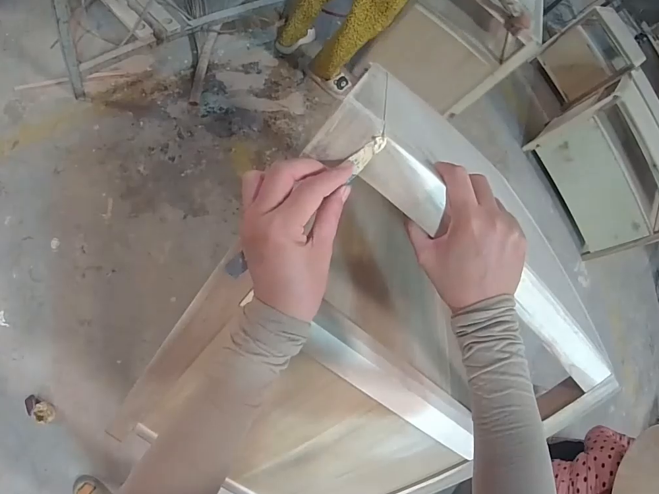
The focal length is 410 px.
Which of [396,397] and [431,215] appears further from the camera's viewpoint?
[396,397]

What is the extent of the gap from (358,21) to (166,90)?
709mm

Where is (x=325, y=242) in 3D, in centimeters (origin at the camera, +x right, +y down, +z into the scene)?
(-0.3, -0.3, 30.2)

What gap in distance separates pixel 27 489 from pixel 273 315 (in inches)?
49.47

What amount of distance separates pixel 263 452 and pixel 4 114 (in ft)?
4.491

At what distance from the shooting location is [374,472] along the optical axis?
537 millimetres

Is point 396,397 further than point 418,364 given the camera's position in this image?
No

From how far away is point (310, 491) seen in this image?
23.60 inches

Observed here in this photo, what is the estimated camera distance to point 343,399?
1.508ft

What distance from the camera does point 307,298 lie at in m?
0.296

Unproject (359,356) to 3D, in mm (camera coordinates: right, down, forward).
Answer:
(32, 113, 412)

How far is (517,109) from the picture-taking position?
7.055ft

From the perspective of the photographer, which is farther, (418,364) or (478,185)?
(418,364)

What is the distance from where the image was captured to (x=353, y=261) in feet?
1.780

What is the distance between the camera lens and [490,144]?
2151 mm

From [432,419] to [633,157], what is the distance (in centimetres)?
212.3

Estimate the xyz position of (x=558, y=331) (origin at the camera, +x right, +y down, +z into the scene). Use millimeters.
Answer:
(235, 80, 356)

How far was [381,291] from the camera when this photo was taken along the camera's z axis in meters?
0.546

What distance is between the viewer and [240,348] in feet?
0.941

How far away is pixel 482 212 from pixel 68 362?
1172 mm

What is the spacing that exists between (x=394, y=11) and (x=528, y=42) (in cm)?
50.8
